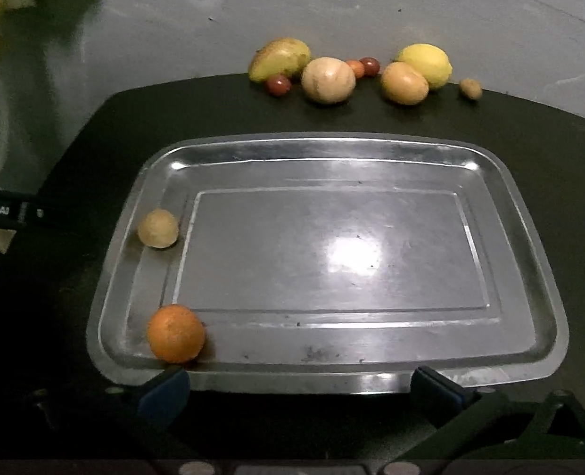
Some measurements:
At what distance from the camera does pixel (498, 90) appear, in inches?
It's about 14.1 in away.
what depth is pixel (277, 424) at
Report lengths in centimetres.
Estimated at 17.3 cm.
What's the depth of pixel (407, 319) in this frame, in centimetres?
That's 20.2 cm.
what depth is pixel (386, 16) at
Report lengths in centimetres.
Approximately 31.4 cm.
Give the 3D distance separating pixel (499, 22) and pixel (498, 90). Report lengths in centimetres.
About 9.6 cm apart.
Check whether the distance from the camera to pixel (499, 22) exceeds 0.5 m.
Nope
